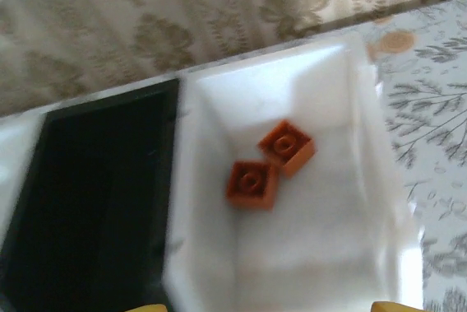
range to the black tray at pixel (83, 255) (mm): 251
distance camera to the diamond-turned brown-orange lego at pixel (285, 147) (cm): 25
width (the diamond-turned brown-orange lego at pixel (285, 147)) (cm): 4
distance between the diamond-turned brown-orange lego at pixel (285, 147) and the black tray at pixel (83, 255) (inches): 7
